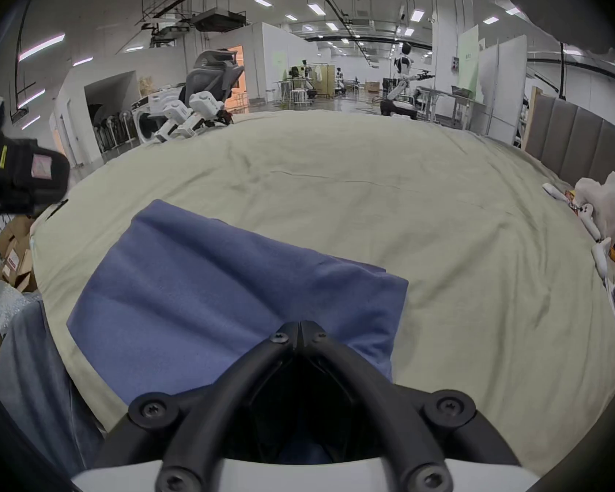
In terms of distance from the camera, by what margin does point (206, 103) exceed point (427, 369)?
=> About 50.9 cm
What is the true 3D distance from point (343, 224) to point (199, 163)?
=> About 33.7 cm
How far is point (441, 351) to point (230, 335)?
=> About 14.2 cm
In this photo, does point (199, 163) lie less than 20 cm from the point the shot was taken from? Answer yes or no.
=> No
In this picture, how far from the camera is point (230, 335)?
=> About 12.0 cm
